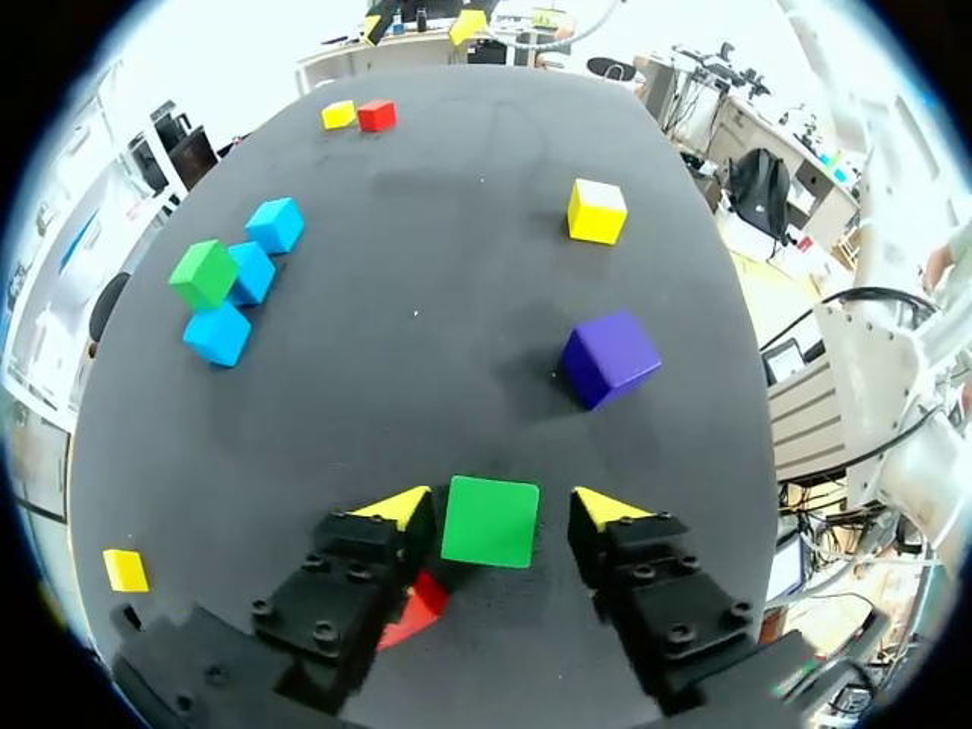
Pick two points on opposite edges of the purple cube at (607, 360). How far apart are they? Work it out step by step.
Real span ≈ 3.3 cm
Edge pixels: (585, 322), (625, 390)
Span in pixels = √((625 - 585)² + (390 - 322)²) = 79 px
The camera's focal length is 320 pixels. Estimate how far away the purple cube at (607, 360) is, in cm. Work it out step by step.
Distance = focal length · real span / span in pixels = 320 · 3.3 / 79 = 13.4 cm
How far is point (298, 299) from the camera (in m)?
0.165
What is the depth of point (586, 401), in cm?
14.3
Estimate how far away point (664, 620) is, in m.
0.042
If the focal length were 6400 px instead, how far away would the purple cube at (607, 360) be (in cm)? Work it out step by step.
Distance = focal length · real span / span in pixels = 6400 · 3.3 / 79 = 267.3 cm
